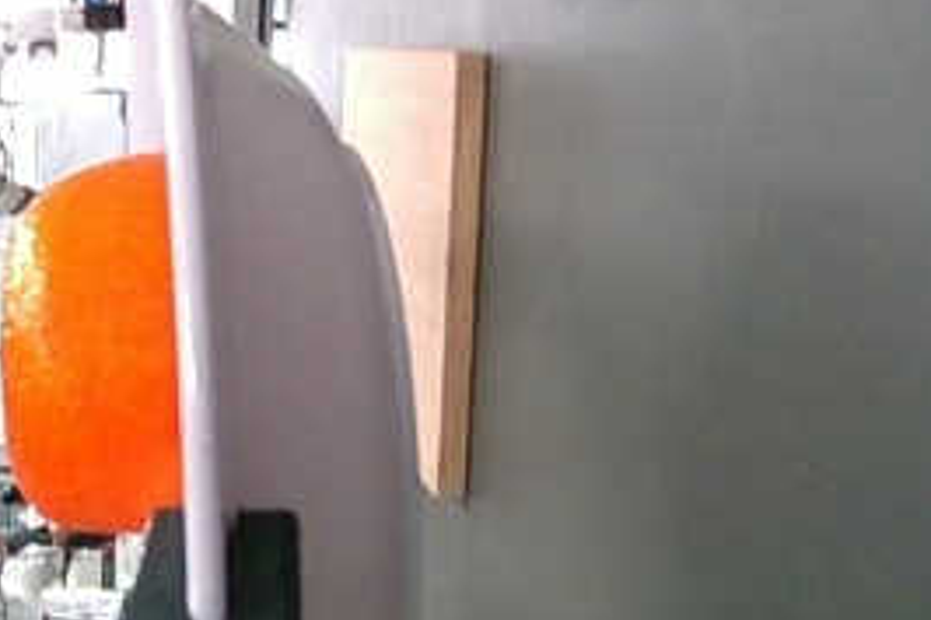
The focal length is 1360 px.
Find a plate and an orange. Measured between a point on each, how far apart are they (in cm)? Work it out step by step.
Plate: pixel (313, 302), depth: about 18.7 cm
Orange: pixel (99, 348), depth: about 20.3 cm
Gap in the image plane: about 3.3 cm
Depth gap = 20.3 - 18.7 = 1.6 cm
Straight-line distance = sqrt(gap in the image plane^2 + depth gap^2) = sqrt(3.3^2 + 1.6^2) = 3.7 cm
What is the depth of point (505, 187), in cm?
67.3
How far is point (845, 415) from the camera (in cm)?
36.2
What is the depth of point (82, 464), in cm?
20.6
